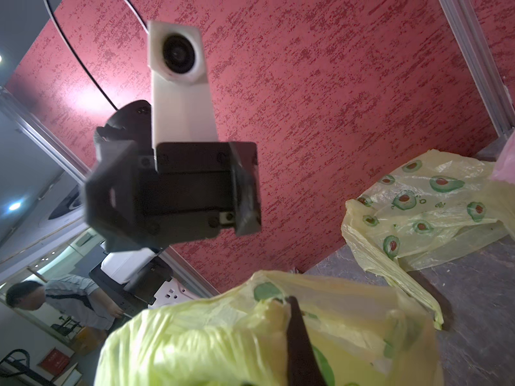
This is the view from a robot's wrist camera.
[request] How much space is there between your fingertips and the plastic bag at x=207, y=341? Answer in a sentence.
[reply] The gap between the jaw tips and the plastic bag at x=207, y=341 is about 39 mm.
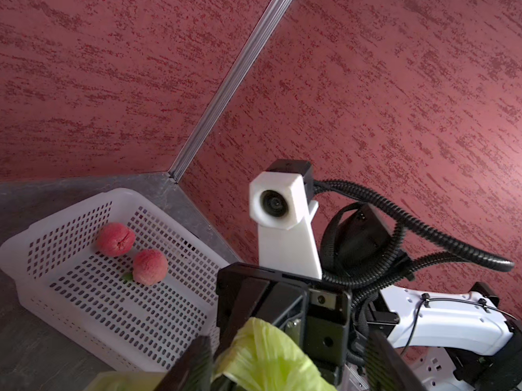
[request] How much space is there between your fingertips and the plastic bag at x=273, y=370? Answer in a sentence.
[reply] The gap between the jaw tips and the plastic bag at x=273, y=370 is about 47 mm.
